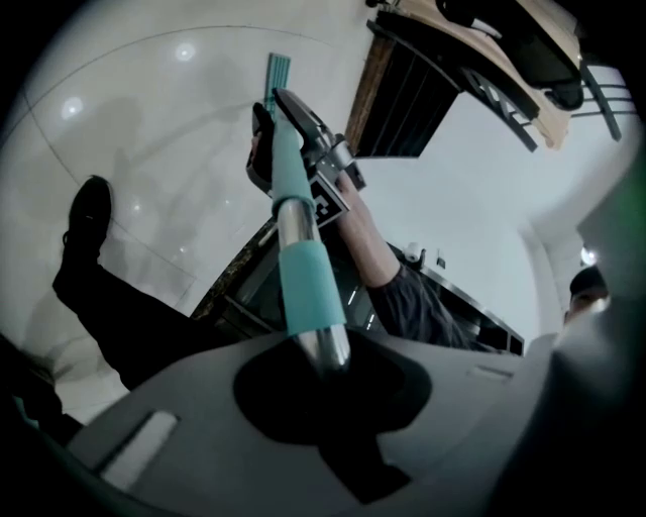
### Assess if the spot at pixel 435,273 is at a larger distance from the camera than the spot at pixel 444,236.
No

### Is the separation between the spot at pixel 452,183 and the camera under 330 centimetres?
Yes

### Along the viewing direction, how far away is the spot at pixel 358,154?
Close to 134.3 centimetres.

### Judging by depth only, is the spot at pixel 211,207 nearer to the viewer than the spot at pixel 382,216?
Yes

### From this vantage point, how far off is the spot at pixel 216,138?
The spot at pixel 216,138 sits about 39.2 centimetres away.

